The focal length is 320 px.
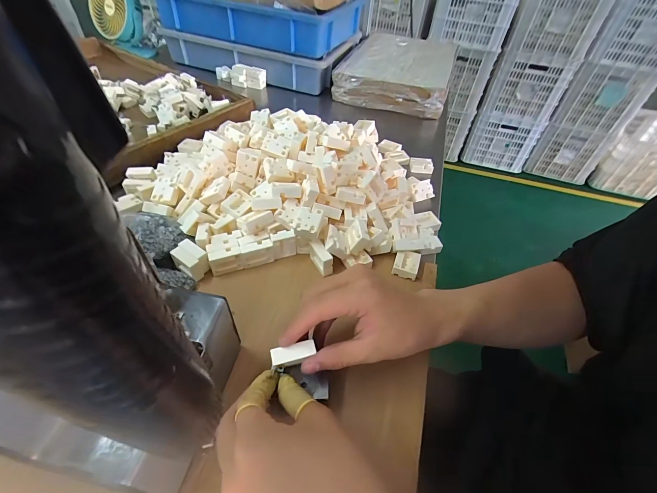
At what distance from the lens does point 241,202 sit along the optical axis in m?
0.409

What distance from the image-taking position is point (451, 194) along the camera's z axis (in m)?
1.771

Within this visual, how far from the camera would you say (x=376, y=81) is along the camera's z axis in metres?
0.676

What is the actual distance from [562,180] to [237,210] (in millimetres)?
2203

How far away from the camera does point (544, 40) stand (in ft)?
4.585

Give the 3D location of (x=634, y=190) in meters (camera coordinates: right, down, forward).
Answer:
(1.716, -0.316, 1.810)

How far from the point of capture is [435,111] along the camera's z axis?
0.676 meters

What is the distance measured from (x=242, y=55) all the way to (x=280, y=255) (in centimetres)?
59.3

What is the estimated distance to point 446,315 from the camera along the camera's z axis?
0.282 metres

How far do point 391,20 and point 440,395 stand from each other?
1671 millimetres

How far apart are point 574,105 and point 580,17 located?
0.419 meters

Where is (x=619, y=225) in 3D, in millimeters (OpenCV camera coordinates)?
(310, -22, 343)

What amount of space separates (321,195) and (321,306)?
188 millimetres

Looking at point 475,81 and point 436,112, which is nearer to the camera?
point 436,112

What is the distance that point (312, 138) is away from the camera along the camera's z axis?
0.416 m

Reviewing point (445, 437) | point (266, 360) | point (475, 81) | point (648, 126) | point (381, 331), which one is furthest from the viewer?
point (648, 126)

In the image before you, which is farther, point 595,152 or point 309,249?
point 595,152

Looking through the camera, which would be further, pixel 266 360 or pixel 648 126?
pixel 648 126

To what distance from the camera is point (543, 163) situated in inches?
75.06

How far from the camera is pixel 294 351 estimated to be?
25.5 cm

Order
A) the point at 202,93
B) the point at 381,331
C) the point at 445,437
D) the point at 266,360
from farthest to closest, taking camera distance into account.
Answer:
the point at 202,93
the point at 445,437
the point at 266,360
the point at 381,331

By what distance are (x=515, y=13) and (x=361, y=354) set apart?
175.1cm

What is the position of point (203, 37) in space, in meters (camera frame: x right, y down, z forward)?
(-0.294, -0.489, 0.754)
